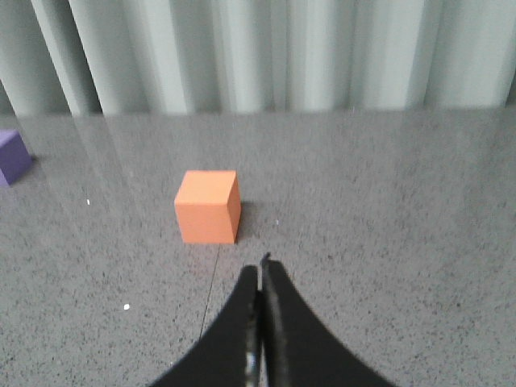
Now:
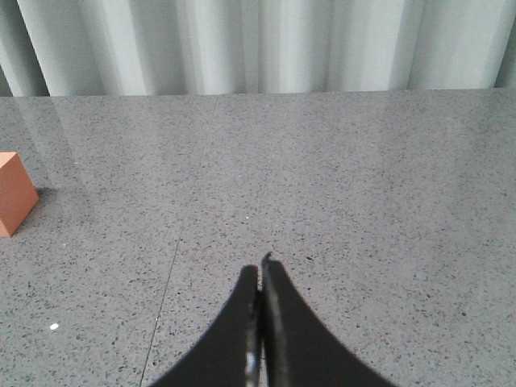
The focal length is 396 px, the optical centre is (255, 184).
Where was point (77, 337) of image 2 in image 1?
[145, 315]
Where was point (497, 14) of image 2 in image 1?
[505, 40]
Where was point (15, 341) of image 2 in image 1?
[97, 317]
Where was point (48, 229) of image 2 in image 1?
[114, 229]
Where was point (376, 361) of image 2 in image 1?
[383, 340]
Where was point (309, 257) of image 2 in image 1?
[329, 256]
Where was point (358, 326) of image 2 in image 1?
[369, 312]
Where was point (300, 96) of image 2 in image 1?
[323, 114]
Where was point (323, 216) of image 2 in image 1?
[342, 222]
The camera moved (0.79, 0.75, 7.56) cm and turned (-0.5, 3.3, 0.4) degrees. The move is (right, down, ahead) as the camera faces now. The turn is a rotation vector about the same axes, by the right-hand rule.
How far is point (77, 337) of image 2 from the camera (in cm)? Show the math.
Same point in image 1: (145, 315)
Lens distortion: small
Without the rotation = (145, 315) rotated by (0.5, -3.3, -0.4) degrees = (121, 314)
Disparity in x = 121 - 77 = 44 px
Pixels from centre = 121 - 255 = -134 px
Depth = (focal length · move right - pixels from centre · move ahead) / disparity = (396 · 0.79 - (-134) · 7.56) / 44 = (312.84 - (-1013.04)) / 44 = 1325.88 / 44 = 30.1 cm
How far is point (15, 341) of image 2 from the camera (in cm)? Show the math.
Same point in image 1: (97, 317)
Lens distortion: small
Without the rotation = (97, 317) rotated by (0.5, -3.3, -0.4) degrees = (71, 318)
Disparity in x = 71 - 15 = 56 px
Pixels from centre = 71 - 255 = -184 px
Depth = (focal length · move right - pixels from centre · move ahead) / disparity = (396 · 0.79 - (-184) · 7.56) / 56 = (312.84 - (-1391.04)) / 56 = 1703.88 / 56 = 30.4 cm
